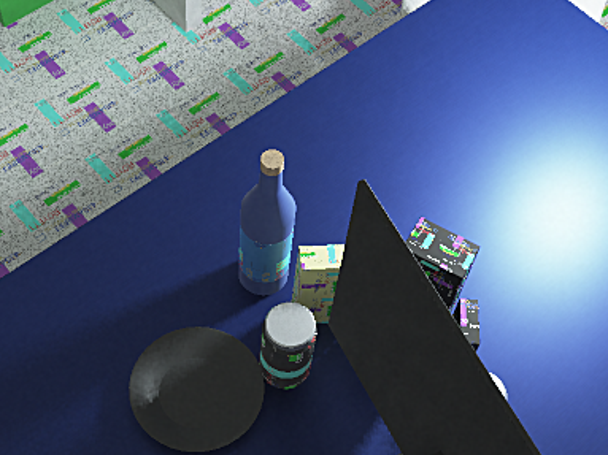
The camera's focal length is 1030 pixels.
The distance from the camera to the bottle near 265,229 is 141 centimetres.
From where the picture was taken, the surface at 269,330 is about 138 centimetres away.
The jar near 288,344 lies at a distance from the bottle near 265,229 of about 16 centimetres.
The plate near 196,389 lies at roughly 147 centimetres from the camera.
Along the camera's viewing axis, the jar near 288,344 is 137 centimetres out.
